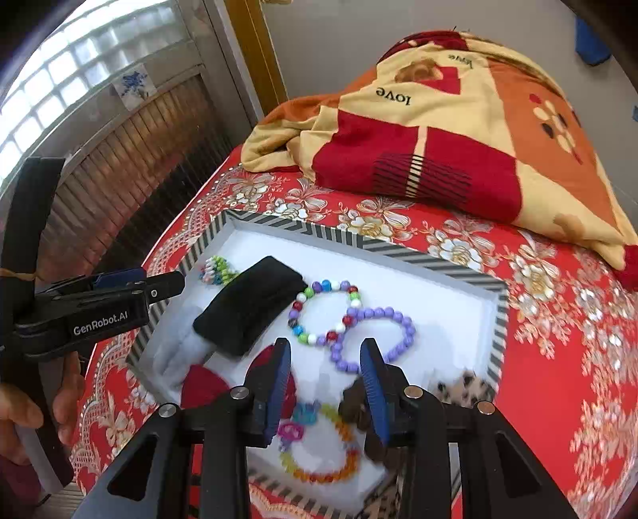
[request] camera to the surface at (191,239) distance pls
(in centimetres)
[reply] around 32.5 centimetres
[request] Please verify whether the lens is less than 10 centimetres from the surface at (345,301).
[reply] no
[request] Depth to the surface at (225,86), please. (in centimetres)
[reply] around 43.4 centimetres
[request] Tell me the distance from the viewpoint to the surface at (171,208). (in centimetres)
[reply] around 45.7 centimetres
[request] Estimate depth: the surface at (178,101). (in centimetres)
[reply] around 35.0 centimetres
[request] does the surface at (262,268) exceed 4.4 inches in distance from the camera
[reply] yes
